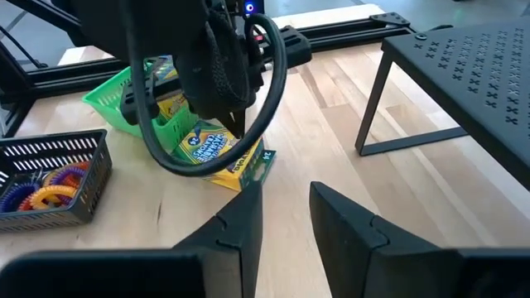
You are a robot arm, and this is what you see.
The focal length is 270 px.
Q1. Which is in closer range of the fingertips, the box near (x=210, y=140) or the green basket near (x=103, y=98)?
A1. I'd say the box.

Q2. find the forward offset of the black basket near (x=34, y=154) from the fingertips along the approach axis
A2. Around 21.3 cm forward.

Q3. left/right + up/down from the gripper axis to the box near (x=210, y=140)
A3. The in-plane displacement from the gripper axis to the box near (x=210, y=140) amounts to 7.9 cm to the left and 5.7 cm down.

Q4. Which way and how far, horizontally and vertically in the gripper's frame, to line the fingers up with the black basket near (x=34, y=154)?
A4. To line the gripper up with the black basket near (x=34, y=154) in its own frame, it should move 29.8 cm to the left and 7.0 cm down.

